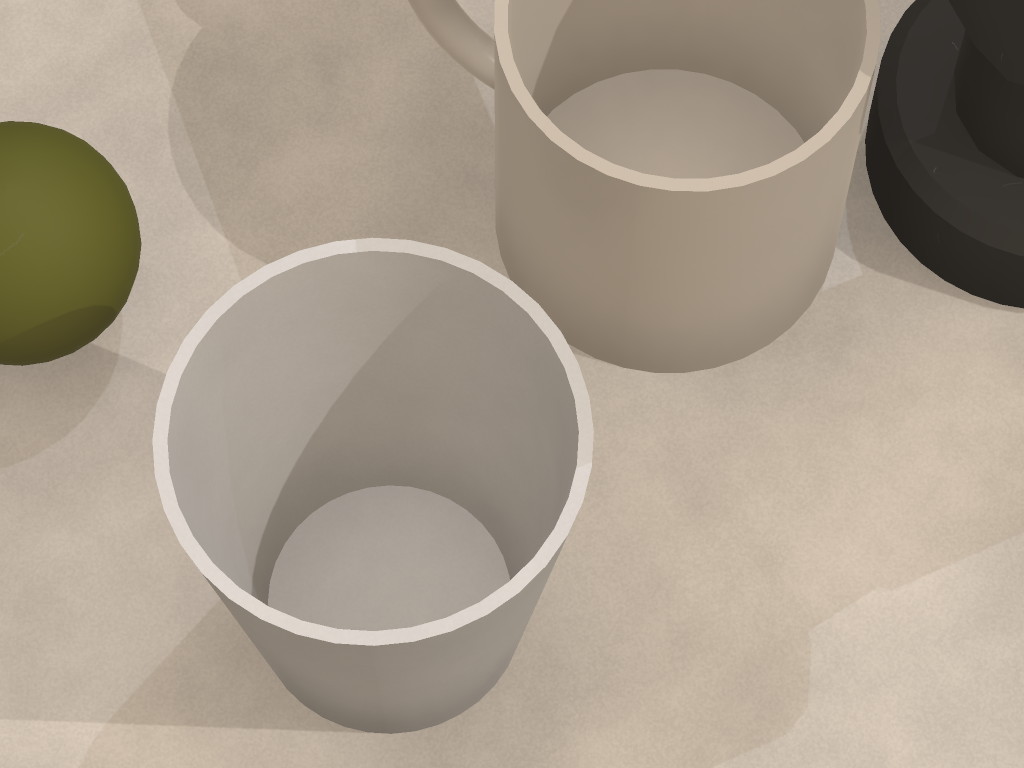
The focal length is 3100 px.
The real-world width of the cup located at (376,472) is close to 88 mm.
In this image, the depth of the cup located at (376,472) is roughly 717 mm.
